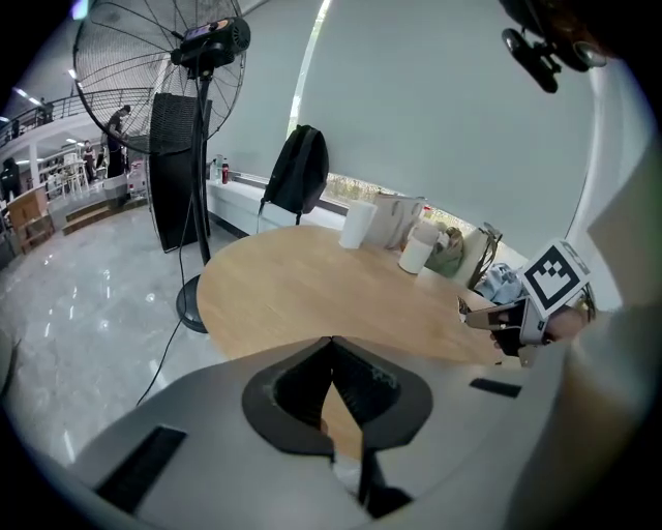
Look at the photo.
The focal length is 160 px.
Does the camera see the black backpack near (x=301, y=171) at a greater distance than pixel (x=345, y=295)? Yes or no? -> yes
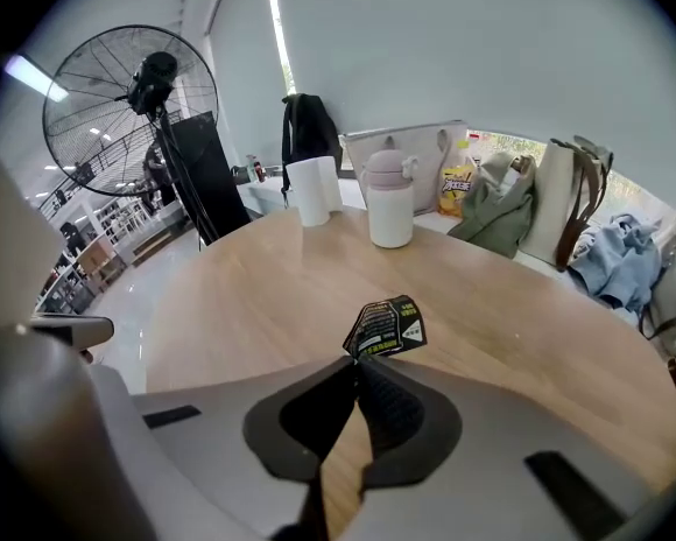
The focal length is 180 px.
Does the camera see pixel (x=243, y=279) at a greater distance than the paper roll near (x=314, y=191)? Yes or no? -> no
